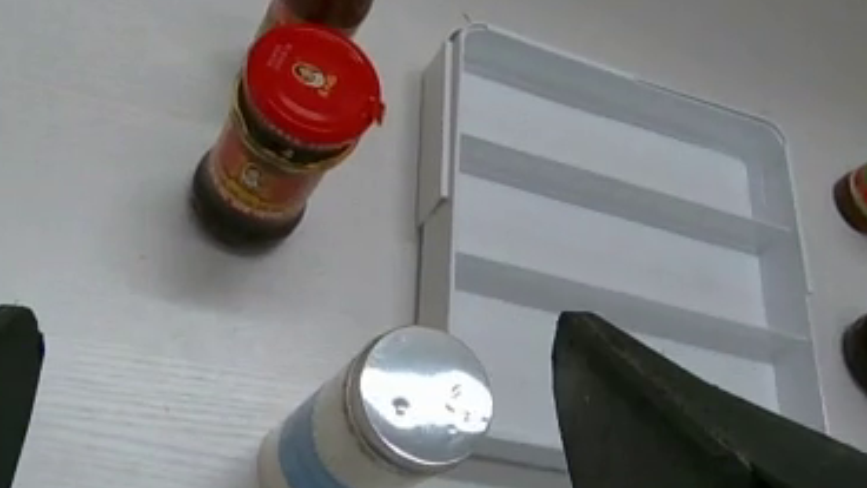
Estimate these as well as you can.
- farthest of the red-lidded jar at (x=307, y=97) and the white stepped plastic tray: white stepped plastic tray
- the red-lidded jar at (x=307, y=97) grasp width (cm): 5.6
